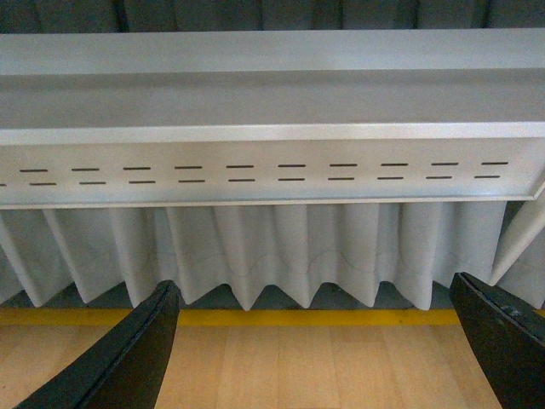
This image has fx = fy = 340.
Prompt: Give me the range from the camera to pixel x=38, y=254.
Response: 76.4 cm

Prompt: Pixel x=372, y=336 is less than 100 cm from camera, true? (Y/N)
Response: Y

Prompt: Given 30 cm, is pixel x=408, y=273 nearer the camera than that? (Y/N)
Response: N

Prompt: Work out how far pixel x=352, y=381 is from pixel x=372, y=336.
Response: 11.3 cm

